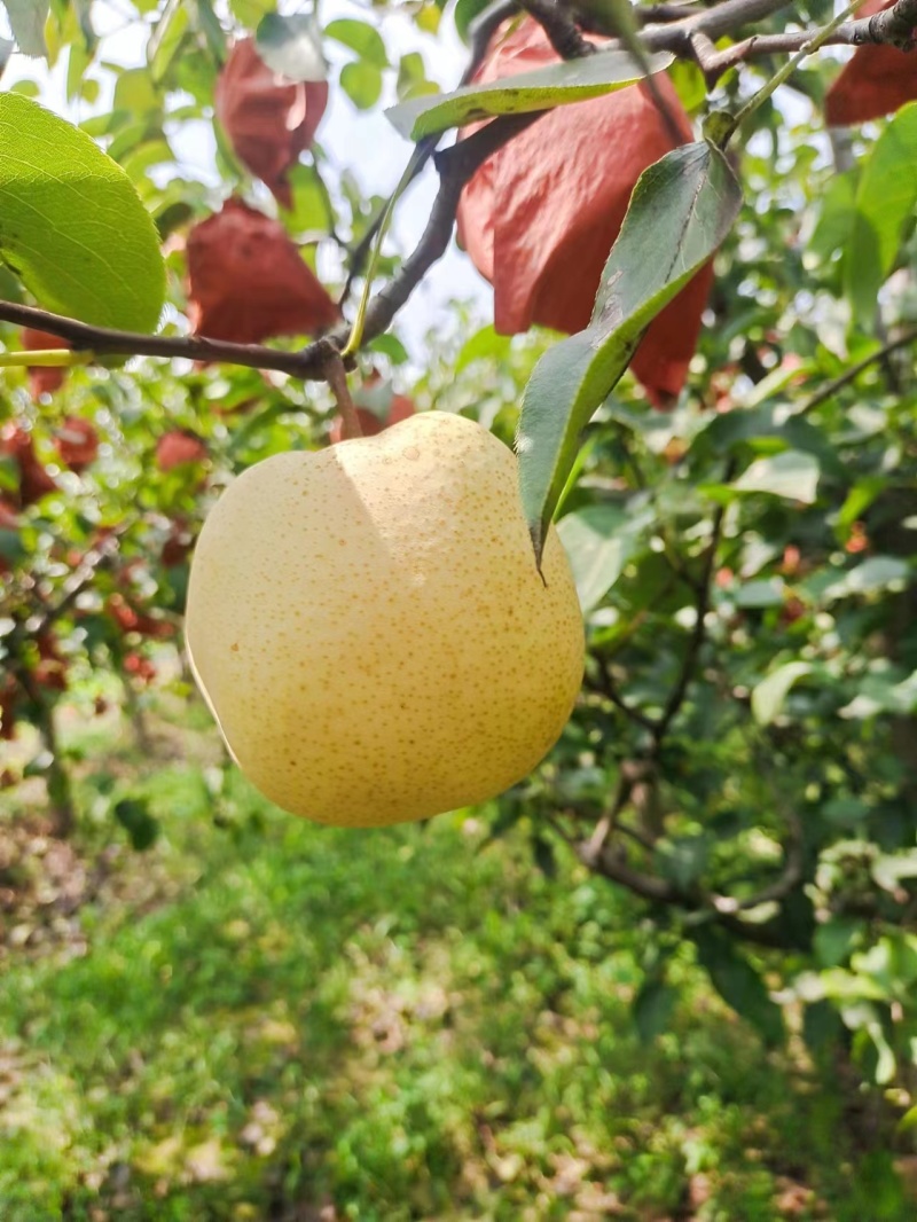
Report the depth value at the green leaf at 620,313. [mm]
235 millimeters
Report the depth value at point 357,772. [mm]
316 millimeters
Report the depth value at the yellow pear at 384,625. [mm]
308 millimeters
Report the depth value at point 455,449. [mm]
335 millimeters
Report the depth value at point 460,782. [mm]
325 millimeters
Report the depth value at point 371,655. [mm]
307 millimeters
